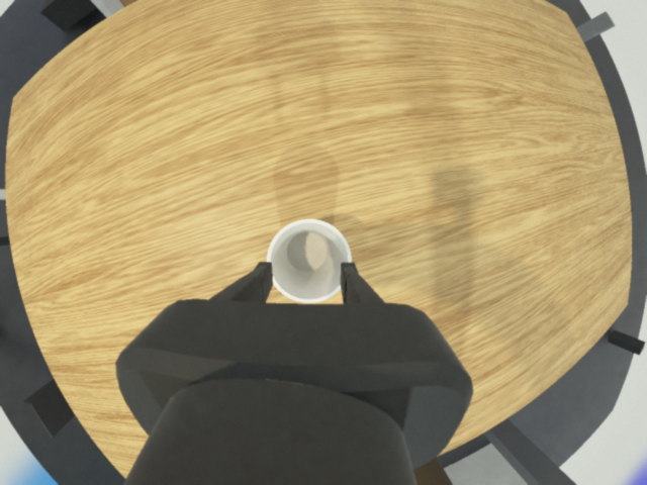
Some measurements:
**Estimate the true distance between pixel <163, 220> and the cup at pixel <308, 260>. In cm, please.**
19.5 centimeters

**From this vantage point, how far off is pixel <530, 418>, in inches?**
51.3 inches

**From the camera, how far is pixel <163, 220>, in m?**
0.288 meters

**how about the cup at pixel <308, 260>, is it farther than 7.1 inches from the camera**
yes

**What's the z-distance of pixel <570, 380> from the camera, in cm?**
133.5 centimeters

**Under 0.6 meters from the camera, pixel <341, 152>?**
yes

